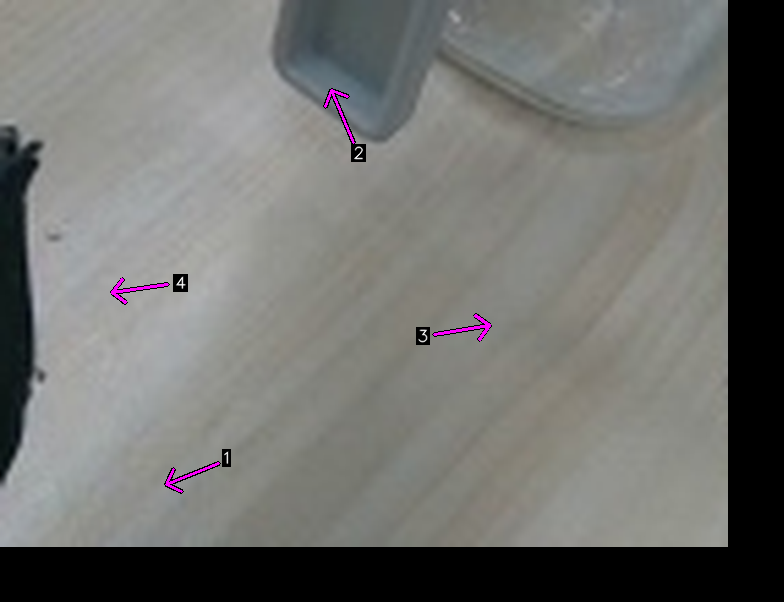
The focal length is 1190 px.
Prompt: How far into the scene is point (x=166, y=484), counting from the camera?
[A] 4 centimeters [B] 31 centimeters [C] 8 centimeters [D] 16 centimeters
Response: D

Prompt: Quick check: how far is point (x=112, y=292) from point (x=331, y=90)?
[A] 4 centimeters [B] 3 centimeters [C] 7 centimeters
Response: A

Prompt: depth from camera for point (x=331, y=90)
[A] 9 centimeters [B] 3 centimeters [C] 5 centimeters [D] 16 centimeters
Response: D

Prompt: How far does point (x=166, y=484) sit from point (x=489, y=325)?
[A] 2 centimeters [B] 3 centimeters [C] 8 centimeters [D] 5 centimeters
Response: D

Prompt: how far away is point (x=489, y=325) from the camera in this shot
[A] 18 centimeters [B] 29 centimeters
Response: A

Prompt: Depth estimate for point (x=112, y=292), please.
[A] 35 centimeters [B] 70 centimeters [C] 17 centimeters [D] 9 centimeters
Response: C

